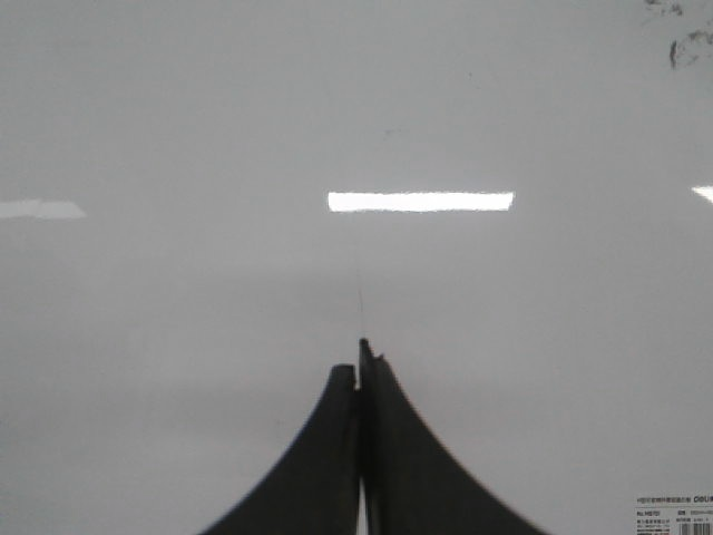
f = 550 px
The small printed label is at a depth of 31.7 cm.
With respect to the gripper tips, the lateral displacement of the small printed label is 17.3 cm right.
From the wrist cam's viewpoint, getting the tool on the small printed label means going down.
